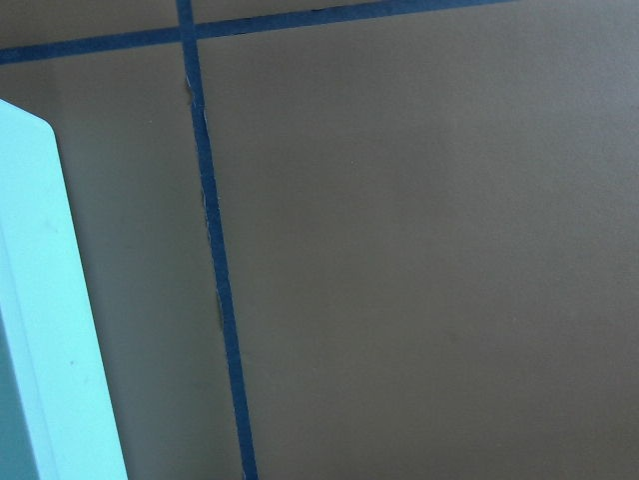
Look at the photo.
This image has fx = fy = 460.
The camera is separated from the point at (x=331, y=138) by 32.0 cm.
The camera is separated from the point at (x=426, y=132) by 32.1 cm.
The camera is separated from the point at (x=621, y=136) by 32.4 cm.
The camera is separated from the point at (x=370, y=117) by 31.9 cm.
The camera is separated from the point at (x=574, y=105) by 32.1 cm.
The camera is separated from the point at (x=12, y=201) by 24.2 cm.
